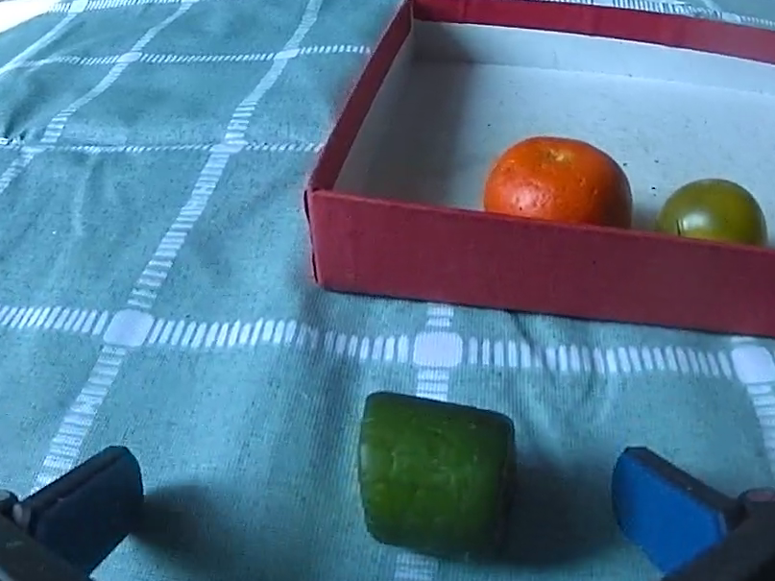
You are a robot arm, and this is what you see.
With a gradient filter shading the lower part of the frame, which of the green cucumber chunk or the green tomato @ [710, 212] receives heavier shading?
The green cucumber chunk.
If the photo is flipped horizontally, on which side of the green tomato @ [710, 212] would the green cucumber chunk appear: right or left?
Right.
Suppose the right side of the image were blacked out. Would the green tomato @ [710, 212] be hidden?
Yes.
